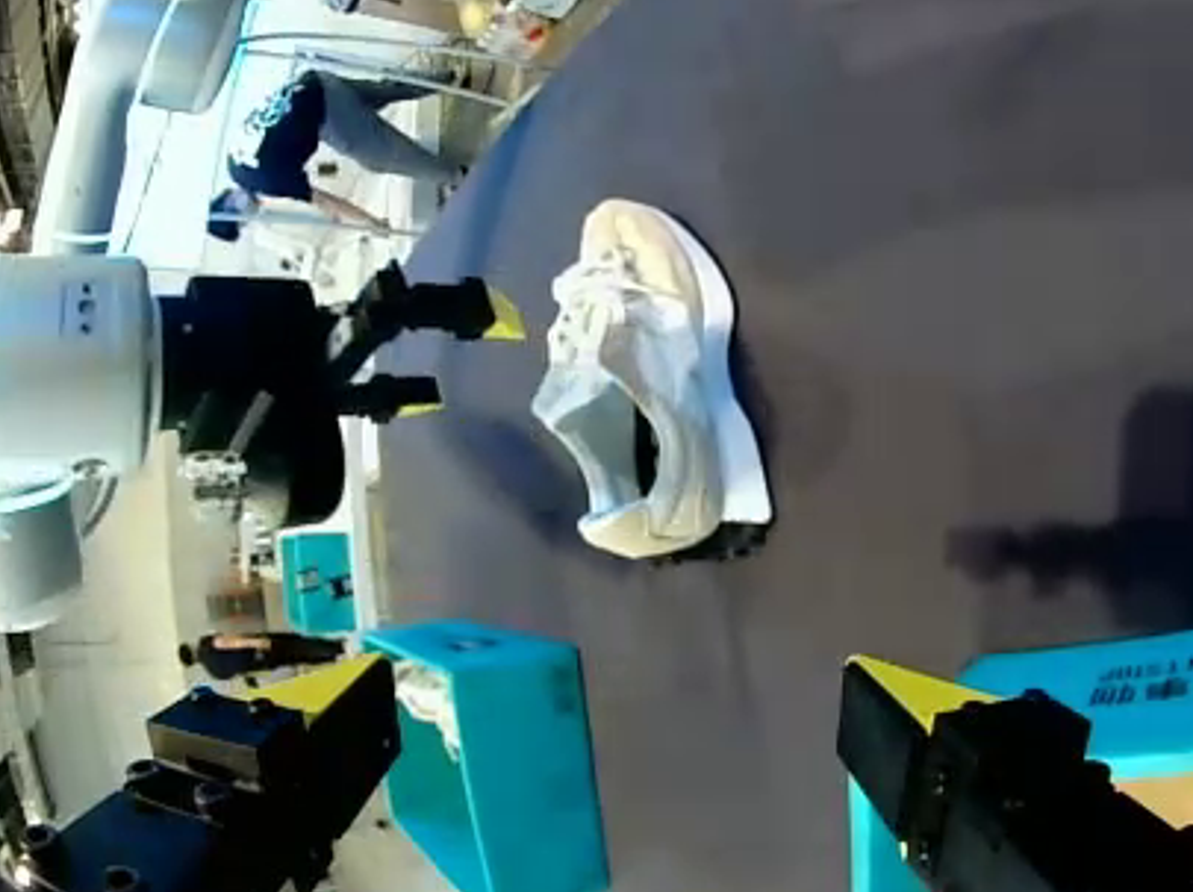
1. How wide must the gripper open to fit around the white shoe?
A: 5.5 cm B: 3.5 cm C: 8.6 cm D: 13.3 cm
D: 13.3 cm
